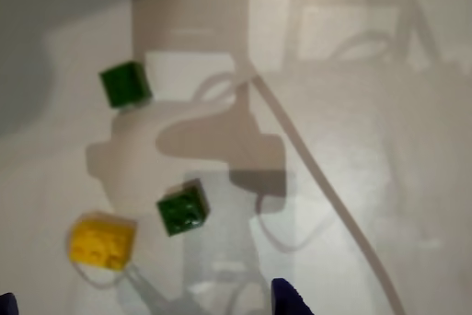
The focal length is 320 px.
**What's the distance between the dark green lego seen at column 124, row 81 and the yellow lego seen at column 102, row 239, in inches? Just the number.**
2.9

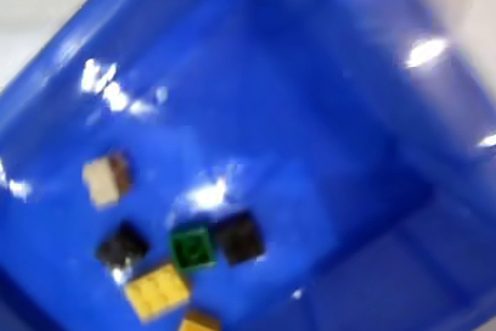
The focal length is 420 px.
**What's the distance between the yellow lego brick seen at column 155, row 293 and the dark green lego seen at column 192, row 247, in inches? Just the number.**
1.0

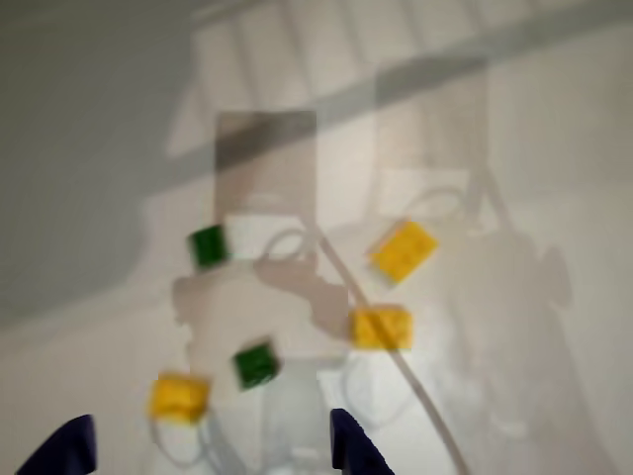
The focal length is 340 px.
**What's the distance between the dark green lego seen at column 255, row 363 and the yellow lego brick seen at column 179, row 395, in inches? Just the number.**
1.8

